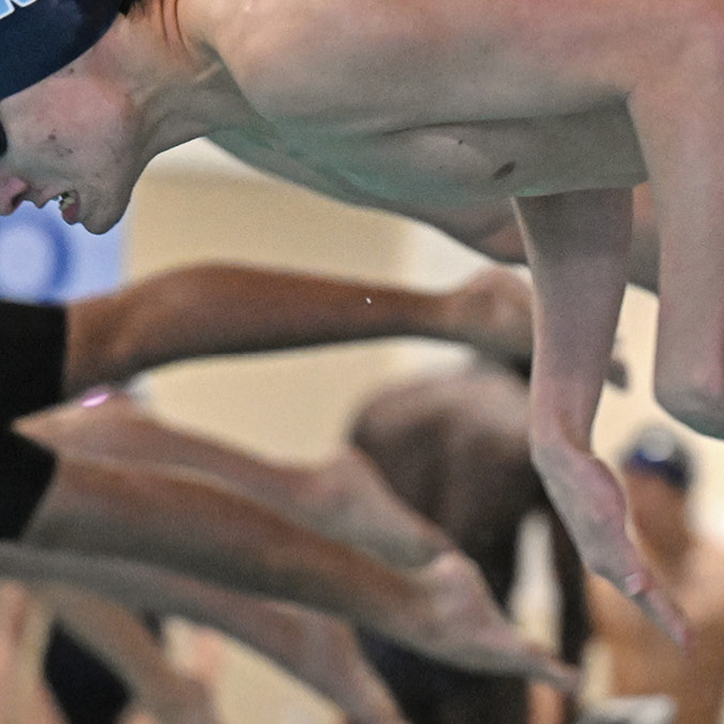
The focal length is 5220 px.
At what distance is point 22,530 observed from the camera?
8.83 meters

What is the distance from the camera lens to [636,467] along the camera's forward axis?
1586cm

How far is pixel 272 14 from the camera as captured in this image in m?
5.73

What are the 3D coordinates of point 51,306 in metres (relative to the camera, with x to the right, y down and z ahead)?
(-0.53, -0.09, 8.85)

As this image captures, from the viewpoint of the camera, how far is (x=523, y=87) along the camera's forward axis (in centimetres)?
559

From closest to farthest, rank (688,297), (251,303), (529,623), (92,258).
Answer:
(688,297) → (251,303) → (92,258) → (529,623)

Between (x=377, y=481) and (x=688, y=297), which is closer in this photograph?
(x=688, y=297)

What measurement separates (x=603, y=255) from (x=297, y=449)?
19.1m

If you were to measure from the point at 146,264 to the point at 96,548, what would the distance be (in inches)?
637

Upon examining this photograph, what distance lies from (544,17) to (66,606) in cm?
758

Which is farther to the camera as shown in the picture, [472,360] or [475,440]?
[472,360]

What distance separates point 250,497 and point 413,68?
354 centimetres

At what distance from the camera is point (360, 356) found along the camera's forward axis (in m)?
25.9

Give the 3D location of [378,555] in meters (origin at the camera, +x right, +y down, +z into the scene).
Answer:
(0.03, 0.34, 9.15)

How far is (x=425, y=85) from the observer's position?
563 centimetres

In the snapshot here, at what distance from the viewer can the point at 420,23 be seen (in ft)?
18.2

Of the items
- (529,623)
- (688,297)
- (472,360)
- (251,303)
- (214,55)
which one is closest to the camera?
(688,297)

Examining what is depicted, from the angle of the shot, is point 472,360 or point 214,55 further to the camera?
point 472,360

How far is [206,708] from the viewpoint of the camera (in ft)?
44.9

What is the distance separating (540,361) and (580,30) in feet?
3.43

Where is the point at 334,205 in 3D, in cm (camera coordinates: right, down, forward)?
(-13, -76, 2528)

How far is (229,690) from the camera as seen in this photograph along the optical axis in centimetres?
2506

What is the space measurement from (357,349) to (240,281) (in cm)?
1696
